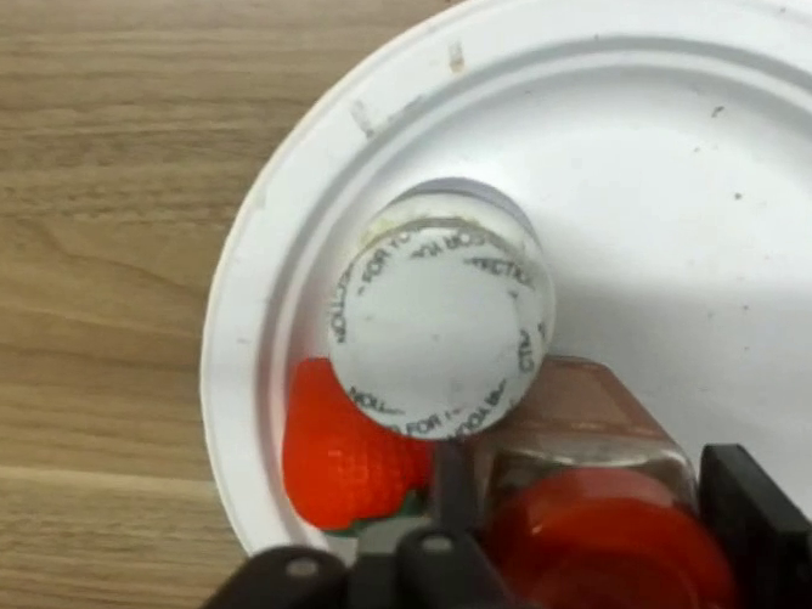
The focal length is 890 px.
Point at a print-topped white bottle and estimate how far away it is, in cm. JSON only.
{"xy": [444, 291], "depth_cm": 15.6}
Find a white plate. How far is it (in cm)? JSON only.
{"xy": [751, 163], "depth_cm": 22.4}
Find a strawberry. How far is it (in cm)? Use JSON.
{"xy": [353, 467], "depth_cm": 20.7}
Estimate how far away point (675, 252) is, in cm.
23.3
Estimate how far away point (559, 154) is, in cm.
22.6
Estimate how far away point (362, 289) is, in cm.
15.8
